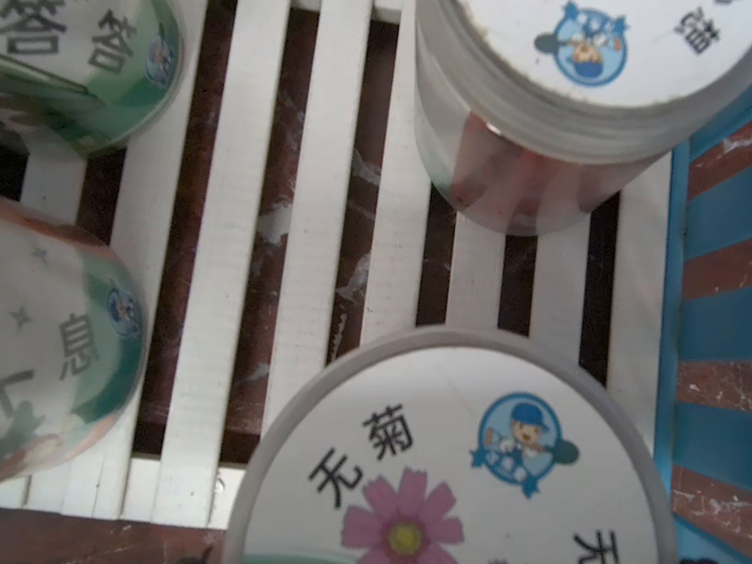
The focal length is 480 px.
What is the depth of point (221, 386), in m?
0.170
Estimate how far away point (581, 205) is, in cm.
15.0
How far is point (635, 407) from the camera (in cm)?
18.0
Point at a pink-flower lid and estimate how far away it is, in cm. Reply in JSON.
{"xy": [451, 545], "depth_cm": 7.8}
